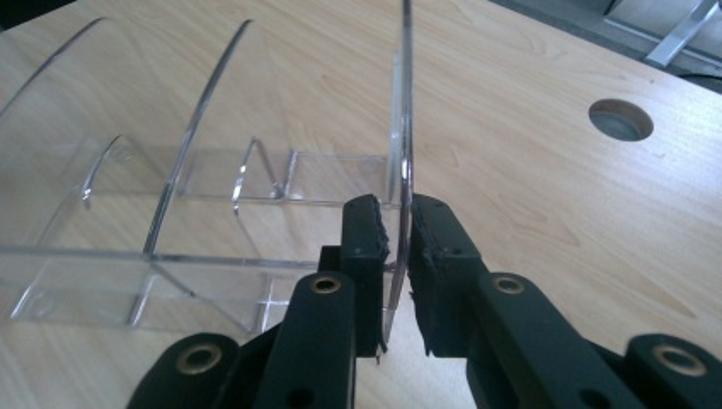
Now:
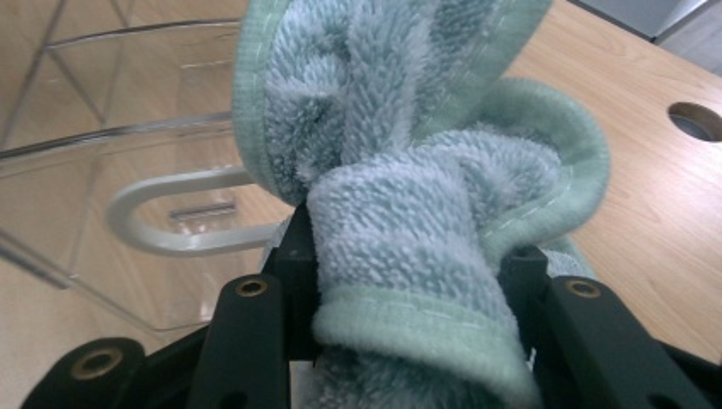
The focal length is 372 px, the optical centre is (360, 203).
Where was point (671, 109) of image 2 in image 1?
[594, 108]
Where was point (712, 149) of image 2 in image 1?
[634, 149]
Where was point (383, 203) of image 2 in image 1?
out of view
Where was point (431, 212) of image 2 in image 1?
out of view
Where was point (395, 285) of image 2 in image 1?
out of view
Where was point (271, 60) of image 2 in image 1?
out of view
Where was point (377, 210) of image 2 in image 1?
out of view
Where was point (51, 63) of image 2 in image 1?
out of view
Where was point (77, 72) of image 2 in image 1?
out of view
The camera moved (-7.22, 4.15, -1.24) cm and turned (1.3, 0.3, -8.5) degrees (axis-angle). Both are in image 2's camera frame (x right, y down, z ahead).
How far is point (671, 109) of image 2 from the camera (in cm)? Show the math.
Match in image 1: (594, 108)
Lens distortion: small
Corrected for the turn = (594, 108) rotated by (-1.3, -0.3, 8.5) degrees = (601, 152)
Parallax in x = 601 - 671 = -70 px
Pixels from centre = 601 - 360 = 241 px
Depth = (focal length * move right - pixels from centre * move ahead) / parallax = (372 * (-7.22) - 241 * (-1.24)) / (-70) = (-2685.84 - (-298.84)) / (-70) = -2387 / (-70) = 34.1 cm
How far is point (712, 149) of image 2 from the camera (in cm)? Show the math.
Match in image 1: (634, 149)
Lens distortion: small
Corrected for the turn = (634, 149) rotated by (-1.3, -0.3, 8.5) degrees = (635, 198)
Parallax in x = 635 - 712 = -77 px
Pixels from centre = 635 - 360 = 275 px
Depth = (focal length * move right - pixels from centre * move ahead) / parallax = (372 * (-7.22) - 275 * (-1.24)) / (-77) = (-2685.84 - (-341)) / (-77) = -2344.84 / (-77) = 30.5 cm
